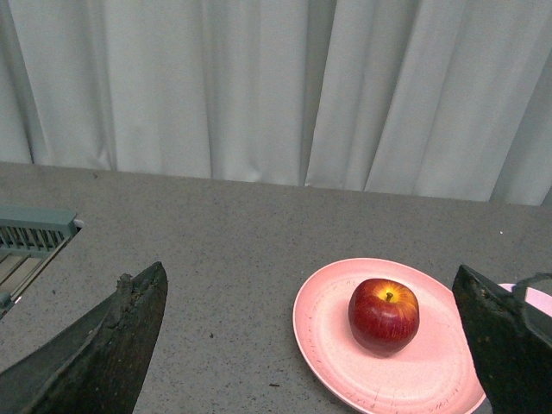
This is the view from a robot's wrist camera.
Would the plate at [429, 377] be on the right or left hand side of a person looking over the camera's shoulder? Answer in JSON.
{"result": "right"}

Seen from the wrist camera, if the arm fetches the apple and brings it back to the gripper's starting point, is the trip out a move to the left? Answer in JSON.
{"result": "no"}

